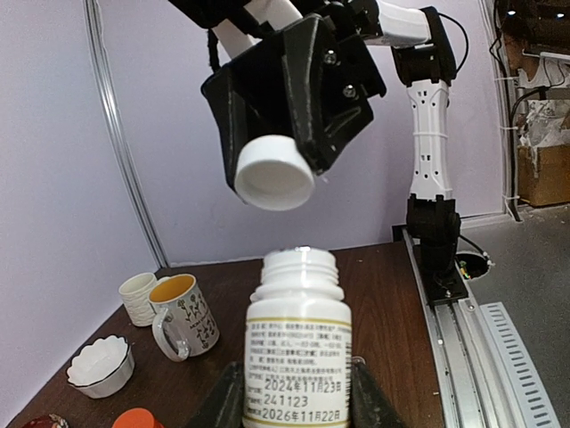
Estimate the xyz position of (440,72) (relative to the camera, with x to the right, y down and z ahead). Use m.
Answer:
(0.226, -0.231, 0.385)

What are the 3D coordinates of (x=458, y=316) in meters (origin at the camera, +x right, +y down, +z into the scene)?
(0.248, 0.140, 0.391)

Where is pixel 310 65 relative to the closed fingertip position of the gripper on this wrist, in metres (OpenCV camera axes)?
(0.006, -0.117, 0.017)

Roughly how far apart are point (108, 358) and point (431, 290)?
1.969 ft

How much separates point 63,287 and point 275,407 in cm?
72.4

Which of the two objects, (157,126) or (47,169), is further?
(157,126)

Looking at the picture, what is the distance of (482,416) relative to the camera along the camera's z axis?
239mm

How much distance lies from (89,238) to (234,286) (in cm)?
40.8

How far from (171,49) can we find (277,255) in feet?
2.654

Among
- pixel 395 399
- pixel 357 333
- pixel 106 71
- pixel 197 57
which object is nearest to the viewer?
pixel 395 399

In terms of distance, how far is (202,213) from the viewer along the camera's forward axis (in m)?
0.822

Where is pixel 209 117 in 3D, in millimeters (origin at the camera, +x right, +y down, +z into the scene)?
(-213, -270, 714)

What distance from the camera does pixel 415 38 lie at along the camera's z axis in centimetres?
33.6

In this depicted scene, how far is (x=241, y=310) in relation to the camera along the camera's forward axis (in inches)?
21.90

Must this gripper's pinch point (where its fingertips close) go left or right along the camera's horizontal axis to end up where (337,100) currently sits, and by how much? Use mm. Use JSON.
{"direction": "right", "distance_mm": 21}

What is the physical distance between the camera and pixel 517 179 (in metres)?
0.581

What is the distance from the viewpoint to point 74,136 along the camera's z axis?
629mm

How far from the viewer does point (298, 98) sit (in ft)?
0.348

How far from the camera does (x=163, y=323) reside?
0.393 metres

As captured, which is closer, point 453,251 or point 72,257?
point 453,251

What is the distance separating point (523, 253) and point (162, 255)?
38.48 inches

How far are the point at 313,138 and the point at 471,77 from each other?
0.667 m

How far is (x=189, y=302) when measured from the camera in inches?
16.81

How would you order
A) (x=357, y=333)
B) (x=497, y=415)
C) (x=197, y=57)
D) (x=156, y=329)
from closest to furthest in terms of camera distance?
1. (x=497, y=415)
2. (x=156, y=329)
3. (x=357, y=333)
4. (x=197, y=57)

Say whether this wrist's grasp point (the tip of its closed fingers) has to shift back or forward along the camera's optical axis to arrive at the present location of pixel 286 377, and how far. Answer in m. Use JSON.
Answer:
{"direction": "back", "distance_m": 0.022}

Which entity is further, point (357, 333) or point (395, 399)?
point (357, 333)

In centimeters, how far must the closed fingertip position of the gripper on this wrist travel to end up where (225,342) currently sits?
42.8
